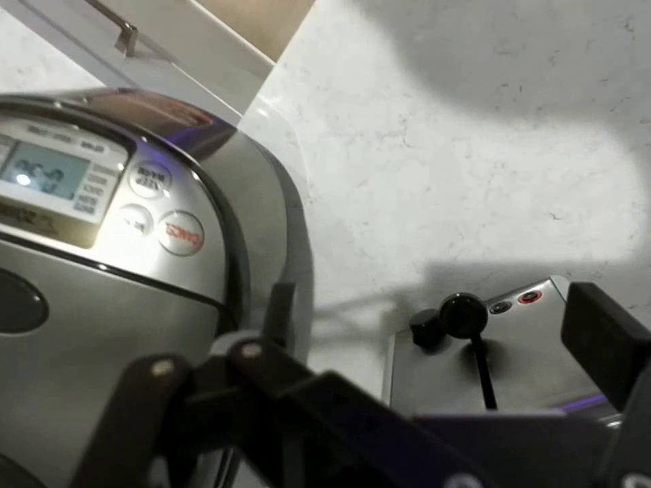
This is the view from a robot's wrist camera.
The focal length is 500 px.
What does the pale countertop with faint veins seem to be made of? Stone, or a stone-look material
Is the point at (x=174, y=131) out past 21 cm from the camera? yes
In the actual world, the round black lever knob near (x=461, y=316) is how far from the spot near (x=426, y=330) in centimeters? 3.7
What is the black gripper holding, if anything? Nothing
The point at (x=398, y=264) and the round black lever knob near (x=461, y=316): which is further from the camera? point at (x=398, y=264)
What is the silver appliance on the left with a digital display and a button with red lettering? A rice cooker
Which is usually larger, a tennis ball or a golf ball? A tennis ball
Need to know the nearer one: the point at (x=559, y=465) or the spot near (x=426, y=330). point at (x=559, y=465)
